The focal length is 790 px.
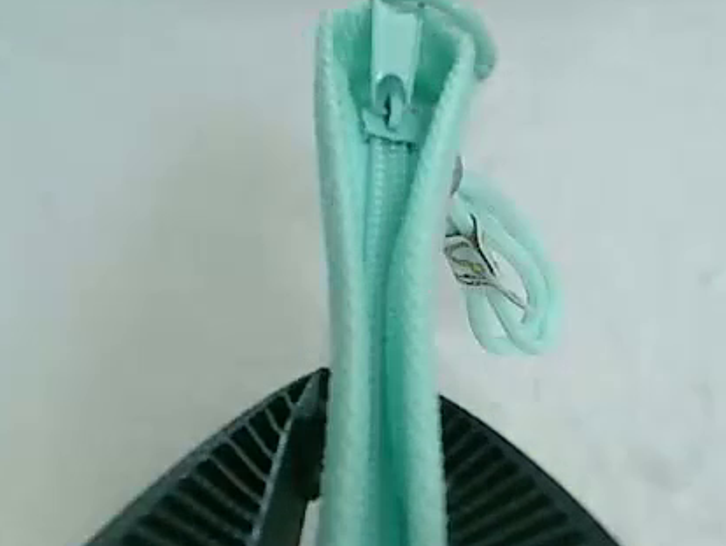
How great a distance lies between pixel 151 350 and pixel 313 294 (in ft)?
0.22

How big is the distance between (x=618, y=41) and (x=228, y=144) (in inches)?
6.21

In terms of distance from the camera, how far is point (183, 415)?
11.81 inches

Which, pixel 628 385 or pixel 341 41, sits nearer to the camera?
pixel 341 41

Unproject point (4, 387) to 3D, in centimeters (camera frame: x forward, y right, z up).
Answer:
(32.0, -14.2, -4.5)

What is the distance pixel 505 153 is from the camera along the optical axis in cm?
29.8

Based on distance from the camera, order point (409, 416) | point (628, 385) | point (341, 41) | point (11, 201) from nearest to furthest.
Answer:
point (409, 416) < point (341, 41) < point (628, 385) < point (11, 201)

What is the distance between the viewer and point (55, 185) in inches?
13.36

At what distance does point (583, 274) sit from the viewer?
0.917 ft

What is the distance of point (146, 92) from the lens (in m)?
0.34

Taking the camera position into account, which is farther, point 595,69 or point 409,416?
point 595,69

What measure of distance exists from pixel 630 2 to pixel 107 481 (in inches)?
10.58

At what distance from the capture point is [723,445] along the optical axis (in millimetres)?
255

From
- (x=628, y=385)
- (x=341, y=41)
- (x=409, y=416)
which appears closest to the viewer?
(x=409, y=416)

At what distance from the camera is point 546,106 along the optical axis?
0.982 feet

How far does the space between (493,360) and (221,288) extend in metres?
0.11

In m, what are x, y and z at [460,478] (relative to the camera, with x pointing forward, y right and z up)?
(0.110, 0.014, -0.029)

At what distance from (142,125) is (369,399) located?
0.25 m

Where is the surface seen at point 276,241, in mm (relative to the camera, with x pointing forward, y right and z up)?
(310, -34, 12)

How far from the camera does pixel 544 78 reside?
11.91 inches

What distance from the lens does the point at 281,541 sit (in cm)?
11.1

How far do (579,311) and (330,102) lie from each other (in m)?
0.17

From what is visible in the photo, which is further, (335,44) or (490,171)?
(490,171)
